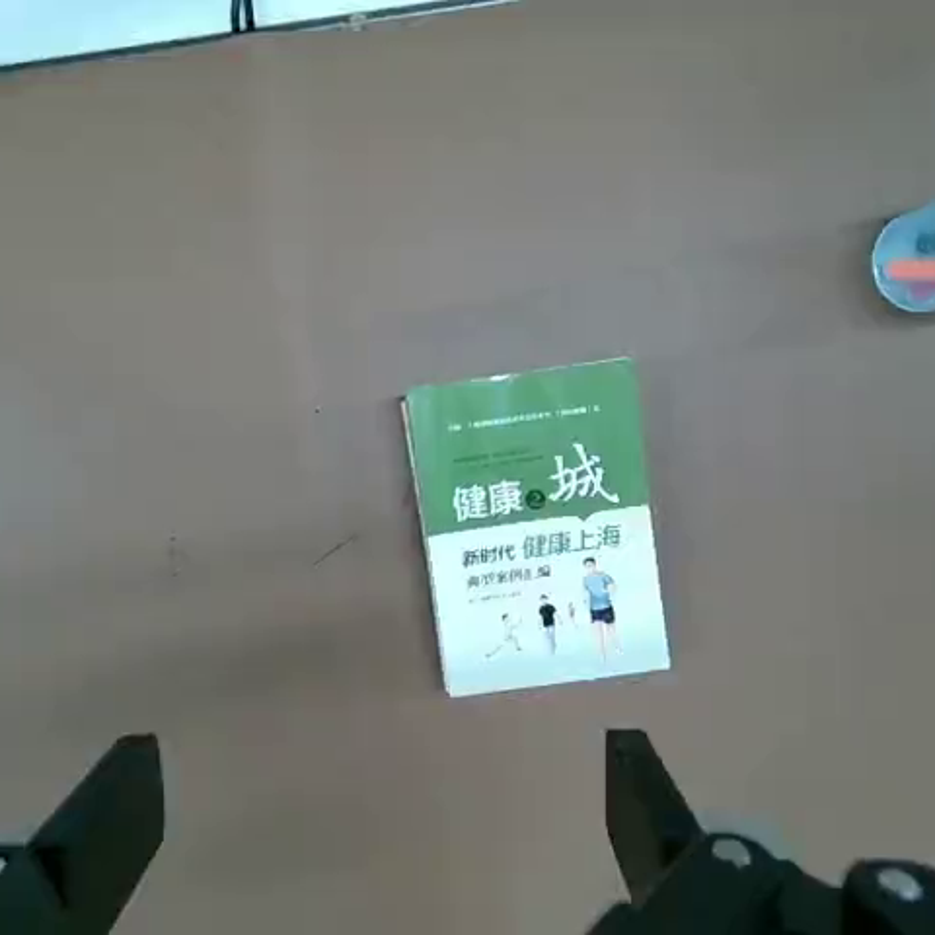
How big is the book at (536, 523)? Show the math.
True size ≈ 24.0 cm
Opposite edges: (517, 374), (557, 683)
Size in pixels = √((557 − 517)² + (683 − 374)²) = 312 px
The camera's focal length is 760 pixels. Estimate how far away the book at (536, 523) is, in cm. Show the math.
Depth = focal length × true size / size in pixels = 760 × 24.0 / 312 = 58.5 cm
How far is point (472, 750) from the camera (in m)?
0.623
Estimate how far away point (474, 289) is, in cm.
61.0
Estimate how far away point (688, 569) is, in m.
0.622
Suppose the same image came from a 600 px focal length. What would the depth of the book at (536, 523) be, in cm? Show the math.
Depth = focal length × true size / size in pixels = 600 × 24.0 / 312 = 46.2 cm
